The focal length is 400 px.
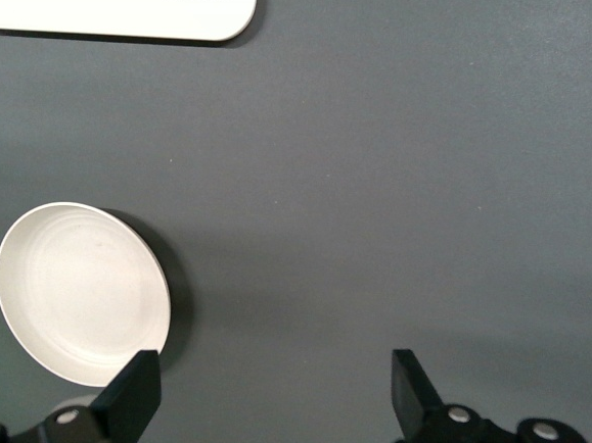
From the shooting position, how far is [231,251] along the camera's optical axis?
1.271ft

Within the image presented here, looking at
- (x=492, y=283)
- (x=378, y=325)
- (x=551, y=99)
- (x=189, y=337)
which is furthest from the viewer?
(x=189, y=337)

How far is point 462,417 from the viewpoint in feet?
0.334

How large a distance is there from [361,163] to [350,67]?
8.1 cm

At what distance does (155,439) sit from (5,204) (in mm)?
314

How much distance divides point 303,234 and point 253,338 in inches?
4.84

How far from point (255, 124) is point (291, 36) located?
0.080m

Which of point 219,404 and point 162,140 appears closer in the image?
point 162,140

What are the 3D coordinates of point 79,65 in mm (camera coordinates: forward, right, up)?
(377, -209, 150)

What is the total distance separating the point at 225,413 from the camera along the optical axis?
1.405ft

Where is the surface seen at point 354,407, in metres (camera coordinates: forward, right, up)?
(0.397, 0.059, -0.189)

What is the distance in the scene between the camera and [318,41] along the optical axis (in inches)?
13.15

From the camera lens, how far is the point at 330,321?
1.256ft

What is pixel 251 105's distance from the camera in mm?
355

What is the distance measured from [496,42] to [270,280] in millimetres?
280

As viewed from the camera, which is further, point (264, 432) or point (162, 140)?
point (264, 432)

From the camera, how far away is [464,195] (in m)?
0.337

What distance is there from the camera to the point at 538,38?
0.304 m

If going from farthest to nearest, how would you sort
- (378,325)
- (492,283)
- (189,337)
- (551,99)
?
(189,337) → (378,325) → (492,283) → (551,99)

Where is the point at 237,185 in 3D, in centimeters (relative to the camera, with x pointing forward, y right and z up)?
(37.3, -5.5, 3.4)

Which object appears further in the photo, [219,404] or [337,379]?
[219,404]

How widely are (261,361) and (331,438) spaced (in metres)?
0.110

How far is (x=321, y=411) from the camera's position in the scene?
405 millimetres
